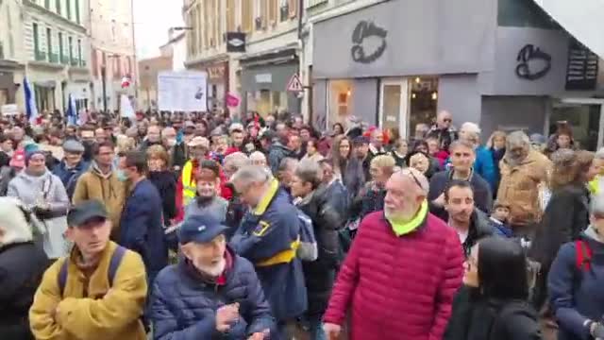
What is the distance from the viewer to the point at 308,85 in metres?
19.3

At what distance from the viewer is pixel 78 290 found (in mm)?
2877

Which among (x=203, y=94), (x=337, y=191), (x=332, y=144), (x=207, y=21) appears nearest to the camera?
(x=337, y=191)

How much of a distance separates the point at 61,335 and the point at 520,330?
6.94 ft

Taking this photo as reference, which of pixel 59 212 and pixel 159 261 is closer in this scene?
pixel 159 261

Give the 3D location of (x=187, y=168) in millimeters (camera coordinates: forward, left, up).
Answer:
(6516, 1278, 16)

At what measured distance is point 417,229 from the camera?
3.27 metres

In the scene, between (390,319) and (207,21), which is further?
(207,21)

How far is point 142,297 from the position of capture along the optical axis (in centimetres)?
291

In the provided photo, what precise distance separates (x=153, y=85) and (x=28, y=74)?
1487 inches

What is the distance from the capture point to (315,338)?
461cm

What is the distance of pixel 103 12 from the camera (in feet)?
174

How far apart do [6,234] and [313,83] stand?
16200mm

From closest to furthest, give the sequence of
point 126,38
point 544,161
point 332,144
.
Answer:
point 544,161, point 332,144, point 126,38

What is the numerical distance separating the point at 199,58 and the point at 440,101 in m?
30.5

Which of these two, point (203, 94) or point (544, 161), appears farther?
point (203, 94)

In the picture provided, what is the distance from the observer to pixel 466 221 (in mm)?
3844

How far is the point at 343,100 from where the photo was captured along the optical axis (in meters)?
16.9

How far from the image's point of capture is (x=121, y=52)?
58.4m

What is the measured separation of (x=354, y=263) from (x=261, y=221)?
684mm

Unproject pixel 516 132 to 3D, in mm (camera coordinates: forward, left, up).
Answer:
(6090, -2236, 388)

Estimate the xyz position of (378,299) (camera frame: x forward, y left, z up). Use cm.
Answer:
(335, -44, -74)

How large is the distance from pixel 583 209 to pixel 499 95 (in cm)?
598
